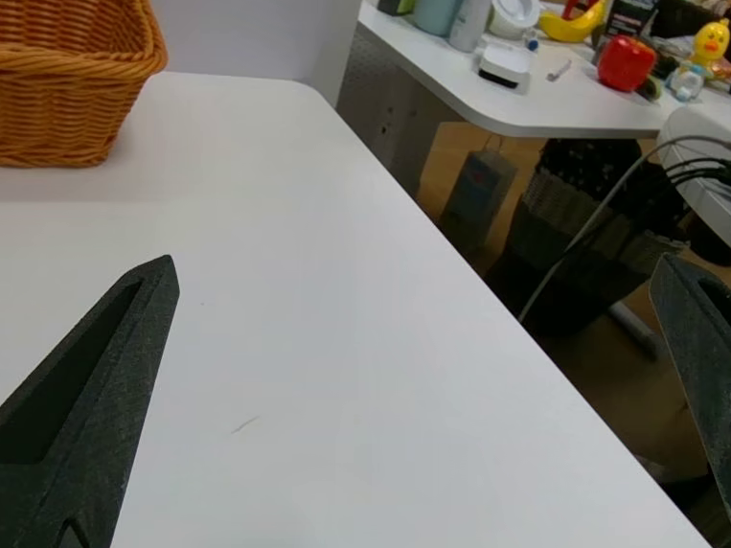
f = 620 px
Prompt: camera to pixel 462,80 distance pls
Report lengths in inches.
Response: I'd say 31.0 inches.

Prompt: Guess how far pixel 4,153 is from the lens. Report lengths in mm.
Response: Its depth is about 389 millimeters.

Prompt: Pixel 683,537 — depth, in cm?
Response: Roughly 30.3 centimeters.

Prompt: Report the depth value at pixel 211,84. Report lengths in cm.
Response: That's 58.5 centimeters.

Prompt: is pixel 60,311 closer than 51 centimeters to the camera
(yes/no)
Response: Yes.

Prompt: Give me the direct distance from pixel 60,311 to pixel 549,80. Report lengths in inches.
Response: Just about 30.6 inches.

